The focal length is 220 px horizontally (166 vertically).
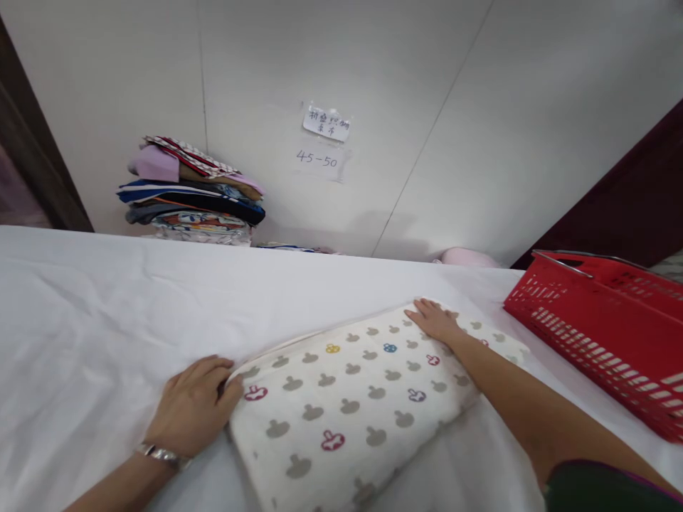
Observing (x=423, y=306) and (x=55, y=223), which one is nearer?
(x=423, y=306)

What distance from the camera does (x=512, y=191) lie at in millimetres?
1633

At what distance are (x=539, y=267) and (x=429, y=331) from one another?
358 mm

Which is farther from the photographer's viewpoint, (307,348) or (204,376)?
(307,348)

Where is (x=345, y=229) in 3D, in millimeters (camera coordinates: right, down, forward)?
(20, -215, 1380)

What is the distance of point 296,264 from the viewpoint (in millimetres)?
652

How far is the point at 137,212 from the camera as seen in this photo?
714 millimetres

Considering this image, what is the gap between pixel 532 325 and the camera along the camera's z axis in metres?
0.619

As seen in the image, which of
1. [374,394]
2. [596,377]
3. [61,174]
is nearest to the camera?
[374,394]

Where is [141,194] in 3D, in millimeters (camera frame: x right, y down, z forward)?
(-673, -276, 711)

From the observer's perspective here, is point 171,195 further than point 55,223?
No

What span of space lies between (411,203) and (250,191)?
97.6 centimetres

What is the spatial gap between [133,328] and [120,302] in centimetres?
9.1

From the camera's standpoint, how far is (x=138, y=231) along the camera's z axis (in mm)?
768

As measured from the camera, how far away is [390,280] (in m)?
0.680

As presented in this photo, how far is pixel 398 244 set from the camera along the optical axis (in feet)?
4.939

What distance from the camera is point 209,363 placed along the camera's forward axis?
0.991 feet

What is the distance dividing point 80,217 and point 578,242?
347.8 centimetres

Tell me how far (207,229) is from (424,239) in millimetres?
1436

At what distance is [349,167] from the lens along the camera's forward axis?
3.732 feet

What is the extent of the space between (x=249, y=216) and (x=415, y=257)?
4.119 feet

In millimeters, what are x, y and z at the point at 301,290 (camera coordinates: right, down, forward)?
(-102, 114, 550)

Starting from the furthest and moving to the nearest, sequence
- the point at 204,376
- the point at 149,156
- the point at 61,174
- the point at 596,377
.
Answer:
the point at 61,174 → the point at 149,156 → the point at 596,377 → the point at 204,376
